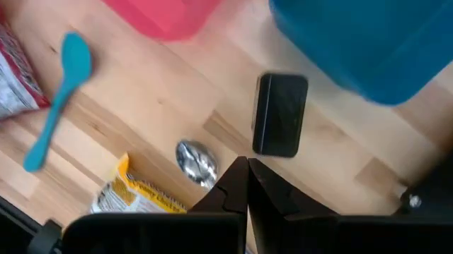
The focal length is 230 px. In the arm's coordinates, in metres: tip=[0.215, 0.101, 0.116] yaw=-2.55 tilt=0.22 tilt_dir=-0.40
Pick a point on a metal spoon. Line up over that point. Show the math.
Metal spoon: at (197, 162)
Where the gripper would land: (251, 141)
Offset right in the image: about -0.056 m
Offset up in the image: about -0.039 m
Image right, in the arm's axes = (cos(yaw), sin(yaw)) = (cos(-2.55), sin(-2.55)) = (-0.830, -0.558)
Image up, in the arm's axes = (-sin(yaw), cos(yaw)) = (0.558, -0.830)
Move = offset right * image right + offset up * image up = -0.056 * (-0.830, -0.558) + (-0.039) * (0.558, -0.830) = (0.025, 0.064) m
Goal = tip + move = (0.215, 0.101) + (0.025, 0.064) = (0.240, 0.165) m
Length of the move = sqrt(0.025^2 + 0.064^2) = 0.069 m
Lined up before the move (within 0.02 m)? 0.069 >= 0.02, so no
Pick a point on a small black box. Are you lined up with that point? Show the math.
Small black box: at (281, 114)
Where the gripper would land: (251, 141)
Offset right in the image: about 0.020 m
Offset up in the image: about 0.019 m
Image right, in the arm's axes = (cos(yaw), sin(yaw)) = (cos(-2.55), sin(-2.55)) = (-0.830, -0.558)
Image up, in the arm's axes = (-sin(yaw), cos(yaw)) = (0.558, -0.830)
Move = offset right * image right + offset up * image up = 0.020 * (-0.830, -0.558) + 0.019 * (0.558, -0.830) = (-0.006, -0.027) m
Goal = tip + move = (0.215, 0.101) + (-0.006, -0.027) = (0.209, 0.074) m
Length of the move = sqrt((-0.006)^2 + (-0.027)^2) = 0.028 m
Lined up (within 0.02 m)? 0.028 >= 0.02, so no
